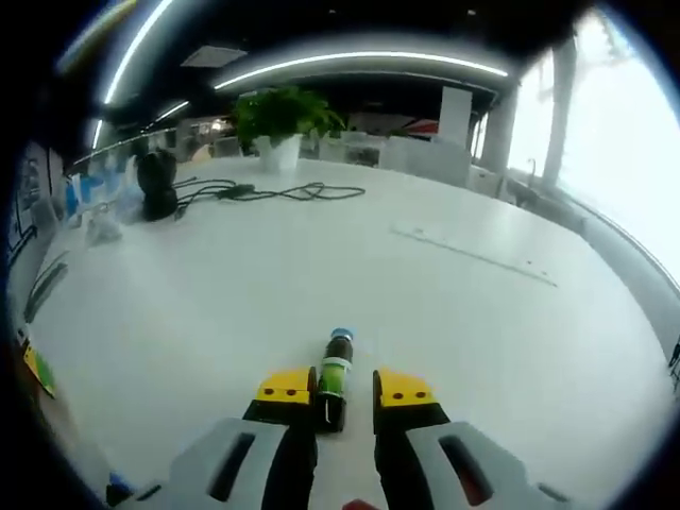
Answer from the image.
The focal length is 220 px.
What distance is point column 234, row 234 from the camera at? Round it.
0.3 m
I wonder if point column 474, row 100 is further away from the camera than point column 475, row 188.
yep
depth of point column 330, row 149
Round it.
3.6 m
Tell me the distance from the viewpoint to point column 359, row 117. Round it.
4.2 m
